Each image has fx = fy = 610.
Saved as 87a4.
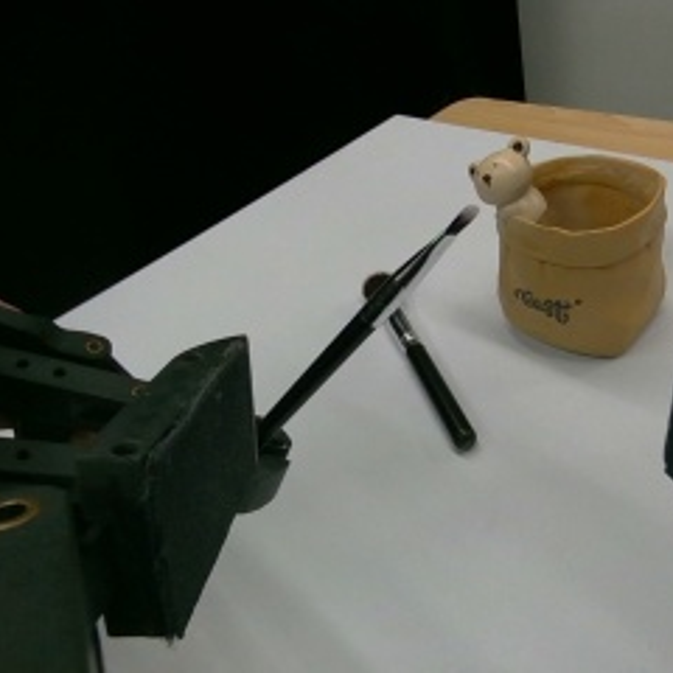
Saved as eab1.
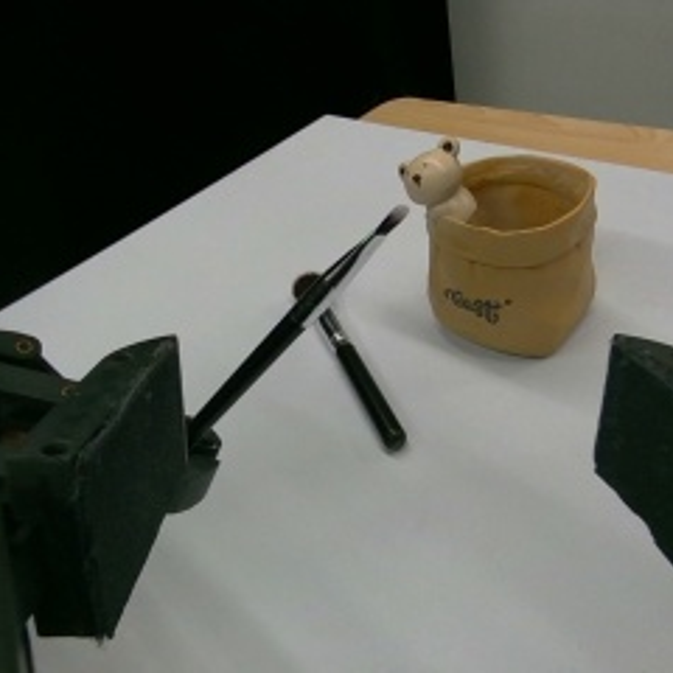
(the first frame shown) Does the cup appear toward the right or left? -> right
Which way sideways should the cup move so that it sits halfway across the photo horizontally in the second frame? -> left
